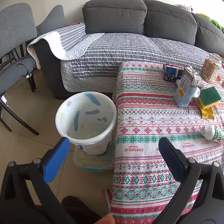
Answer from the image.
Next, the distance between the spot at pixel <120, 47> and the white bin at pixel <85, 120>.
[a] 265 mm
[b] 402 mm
[b]
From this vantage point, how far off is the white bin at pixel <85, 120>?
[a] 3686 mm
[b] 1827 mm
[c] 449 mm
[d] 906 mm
[c]
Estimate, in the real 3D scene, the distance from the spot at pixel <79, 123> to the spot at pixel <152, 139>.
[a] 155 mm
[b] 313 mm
[b]
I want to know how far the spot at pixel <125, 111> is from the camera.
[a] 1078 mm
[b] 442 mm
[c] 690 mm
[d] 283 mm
[d]
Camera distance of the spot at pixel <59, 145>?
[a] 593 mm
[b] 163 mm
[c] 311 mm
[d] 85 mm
[d]
